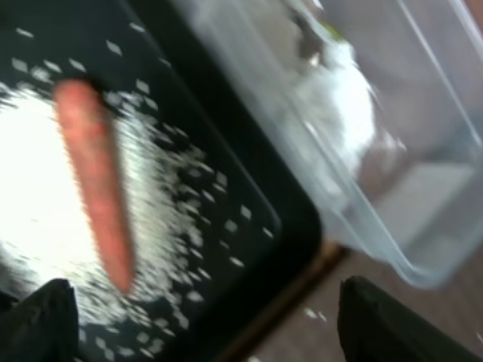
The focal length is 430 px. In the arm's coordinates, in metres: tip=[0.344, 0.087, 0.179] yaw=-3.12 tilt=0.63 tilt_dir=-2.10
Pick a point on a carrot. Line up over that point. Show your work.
Carrot: pixel (94, 195)
Spot straight below the gripper: (98, 224)
Error right in the image ~ -0.003 m
Error up in the image ~ 0.017 m
Image right, in the arm's axes = (cos(yaw), sin(yaw)) = (cos(-3.12), sin(-3.12)) = (-1.000, -0.022)
Image up, in the arm's axes = (-sin(yaw), cos(yaw)) = (0.022, -1.000)
Move = error right * image right + error up * image up = -0.003 * (-1.000, -0.022) + 0.017 * (0.022, -1.000) = (0.003, -0.017) m
New position = tip + move = (0.344, 0.087) + (0.003, -0.017) = (0.347, 0.070) m
Distance to move = sqrt(0.003**2 + (-0.017)**2) = 0.017 m
Lined up before moving (within 0.02 m)? 0.017 < 0.02, so yes
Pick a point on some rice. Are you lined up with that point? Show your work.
Rice: pixel (15, 195)
Spot straight below the gripper: (98, 224)
Error right in the image ~ -0.047 m
Error up in the image ~ 0.017 m
Image right, in the arm's axes = (cos(yaw), sin(yaw)) = (cos(-3.12), sin(-3.12)) = (-1.000, -0.022)
Image up, in the arm's axes = (-sin(yaw), cos(yaw)) = (0.022, -1.000)
Move = error right * image right + error up * image up = -0.047 * (-1.000, -0.022) + 0.017 * (0.022, -1.000) = (0.047, -0.016) m
New position = tip + move = (0.344, 0.087) + (0.047, -0.016) = (0.391, 0.071) m
Distance to move = sqrt(0.047**2 + (-0.016)**2) = 0.050 m
Lined up (within 0.02 m)? 0.050 >= 0.02, so no
